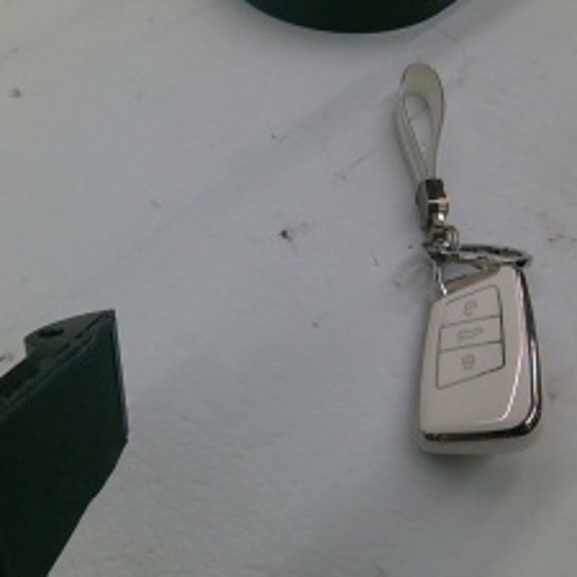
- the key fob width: 36 millimeters
